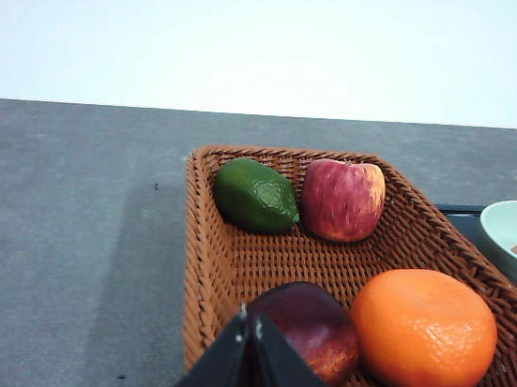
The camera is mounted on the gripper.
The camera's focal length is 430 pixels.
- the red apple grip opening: 2.7 inches.
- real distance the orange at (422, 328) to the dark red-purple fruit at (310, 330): 2.3 inches.
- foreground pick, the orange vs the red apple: The orange.
